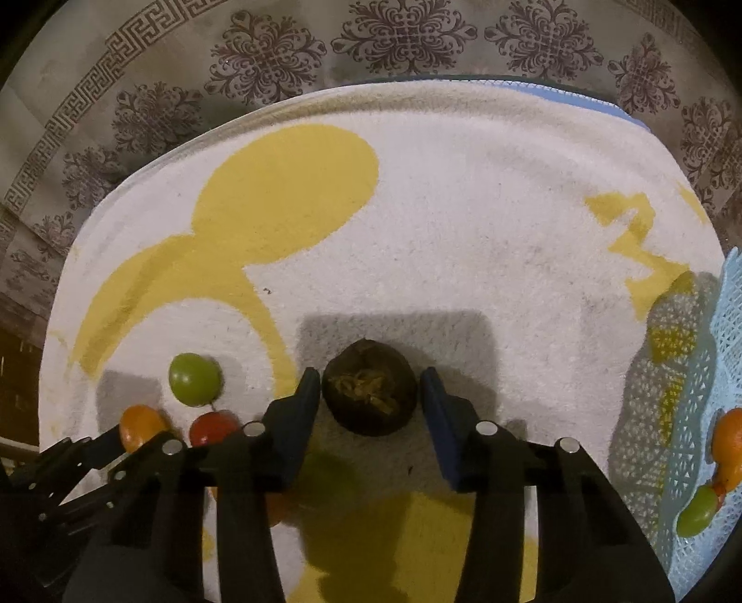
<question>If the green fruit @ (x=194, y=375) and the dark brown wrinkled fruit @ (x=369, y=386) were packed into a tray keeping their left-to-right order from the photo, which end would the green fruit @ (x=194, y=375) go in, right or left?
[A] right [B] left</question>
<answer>[B] left</answer>
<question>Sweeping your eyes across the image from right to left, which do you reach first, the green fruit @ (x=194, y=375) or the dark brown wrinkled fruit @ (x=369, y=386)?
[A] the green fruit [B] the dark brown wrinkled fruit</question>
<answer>[B] the dark brown wrinkled fruit</answer>
